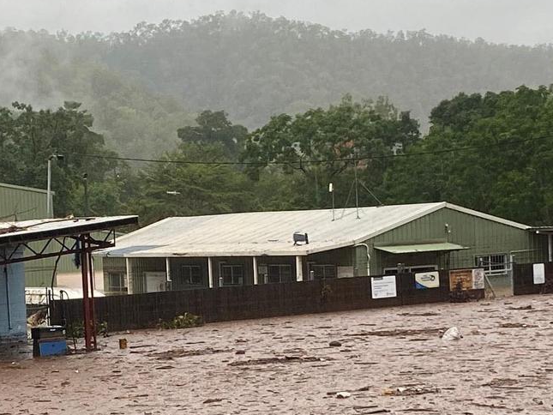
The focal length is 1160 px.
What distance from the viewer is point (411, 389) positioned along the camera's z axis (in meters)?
22.2

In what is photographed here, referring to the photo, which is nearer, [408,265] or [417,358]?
[417,358]

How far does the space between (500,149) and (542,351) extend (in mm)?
40823

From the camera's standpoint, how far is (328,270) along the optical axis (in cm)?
4999

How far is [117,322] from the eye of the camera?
4104 centimetres

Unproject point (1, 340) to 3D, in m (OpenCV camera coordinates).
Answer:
(-8.82, 4.29, 36.79)

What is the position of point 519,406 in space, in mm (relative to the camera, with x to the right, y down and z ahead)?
(3977, 3271, 19489)

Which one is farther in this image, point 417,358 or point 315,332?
point 315,332

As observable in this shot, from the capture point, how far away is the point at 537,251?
178 ft

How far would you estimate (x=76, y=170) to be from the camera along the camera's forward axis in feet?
254

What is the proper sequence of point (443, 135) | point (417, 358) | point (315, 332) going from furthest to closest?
point (443, 135) > point (315, 332) > point (417, 358)

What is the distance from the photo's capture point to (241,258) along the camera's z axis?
173ft

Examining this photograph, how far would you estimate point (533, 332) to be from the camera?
32.8 m

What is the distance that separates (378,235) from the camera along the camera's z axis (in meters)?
48.5

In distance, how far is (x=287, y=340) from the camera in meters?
34.2

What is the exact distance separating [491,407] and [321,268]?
1212 inches

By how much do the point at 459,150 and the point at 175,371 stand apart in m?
45.8

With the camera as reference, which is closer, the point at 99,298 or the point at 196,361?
the point at 196,361

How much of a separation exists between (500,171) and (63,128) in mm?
28221

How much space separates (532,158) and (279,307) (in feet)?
87.5

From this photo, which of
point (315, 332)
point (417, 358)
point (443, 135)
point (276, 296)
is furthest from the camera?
point (443, 135)

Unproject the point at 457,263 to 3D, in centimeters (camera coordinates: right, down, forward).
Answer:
(784, 245, 5151)

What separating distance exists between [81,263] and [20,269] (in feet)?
6.62
